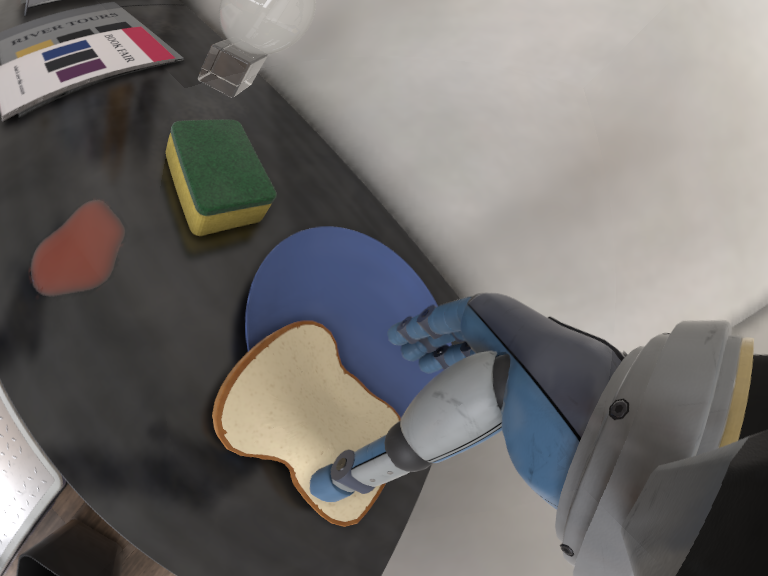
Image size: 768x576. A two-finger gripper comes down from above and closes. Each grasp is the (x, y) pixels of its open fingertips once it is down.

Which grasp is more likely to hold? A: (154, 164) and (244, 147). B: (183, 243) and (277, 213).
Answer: A

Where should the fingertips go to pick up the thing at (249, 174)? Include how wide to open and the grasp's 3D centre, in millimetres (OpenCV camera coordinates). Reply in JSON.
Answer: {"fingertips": [[171, 213], [273, 204]], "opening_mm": 87, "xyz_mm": [-120, -61, 195]}

